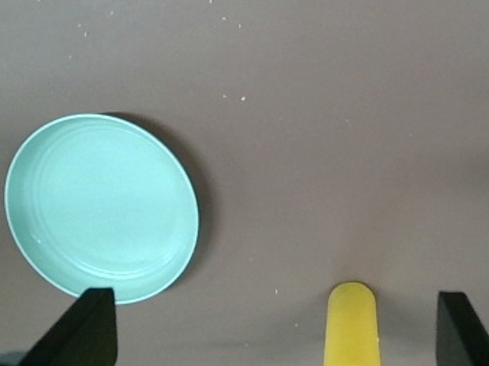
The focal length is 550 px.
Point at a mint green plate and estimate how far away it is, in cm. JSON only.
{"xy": [99, 199], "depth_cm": 55.5}
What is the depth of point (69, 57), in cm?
53.3
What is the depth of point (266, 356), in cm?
57.7
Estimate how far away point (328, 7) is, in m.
0.497
